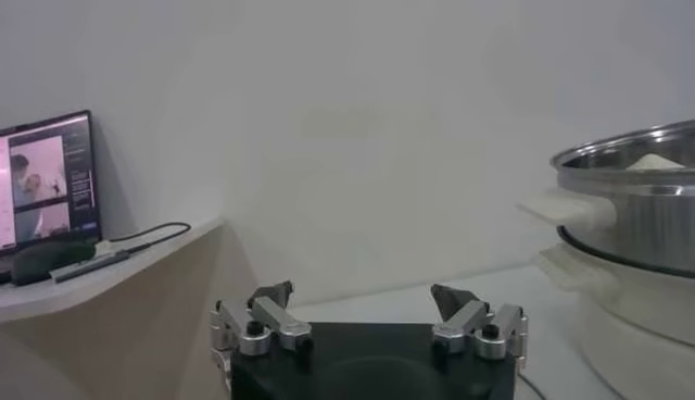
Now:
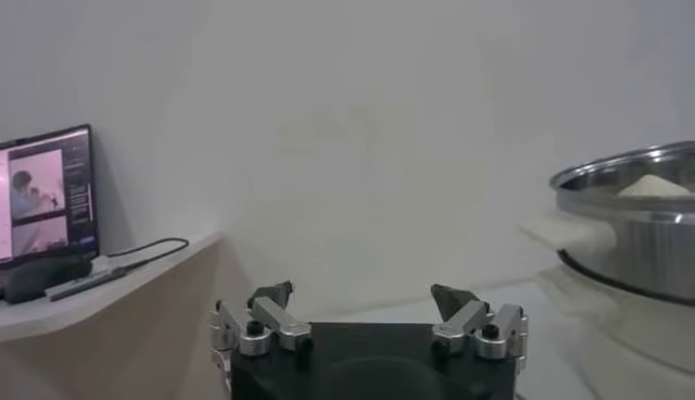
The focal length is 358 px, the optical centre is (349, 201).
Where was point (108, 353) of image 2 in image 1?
[112, 338]
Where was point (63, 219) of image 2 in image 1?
[65, 205]
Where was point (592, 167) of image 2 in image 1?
[593, 148]
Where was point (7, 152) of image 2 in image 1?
[7, 139]
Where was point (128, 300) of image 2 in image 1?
[132, 286]
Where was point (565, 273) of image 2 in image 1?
[564, 249]
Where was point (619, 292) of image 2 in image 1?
[618, 267]
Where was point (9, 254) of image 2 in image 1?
[12, 241]
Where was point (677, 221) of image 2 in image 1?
[677, 193]
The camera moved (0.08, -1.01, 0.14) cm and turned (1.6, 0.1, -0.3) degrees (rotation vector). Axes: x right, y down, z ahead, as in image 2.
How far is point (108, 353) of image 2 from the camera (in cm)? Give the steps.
In image 1: (112, 338)
Lens distortion: small
Without the rotation = (112, 338) rotated by (-1.6, -0.1, 0.3) degrees = (108, 348)
Shift in y = 348 − 353 = -5 px, too small to triangulate
Depth ≈ 75.4 cm
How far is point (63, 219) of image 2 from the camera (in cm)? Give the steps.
In image 1: (65, 205)
Lens distortion: small
Without the rotation = (65, 205) rotated by (-1.6, -0.1, 0.3) degrees = (64, 214)
Shift in y = 214 − 219 = -5 px, too small to triangulate
Depth ≈ 65.9 cm
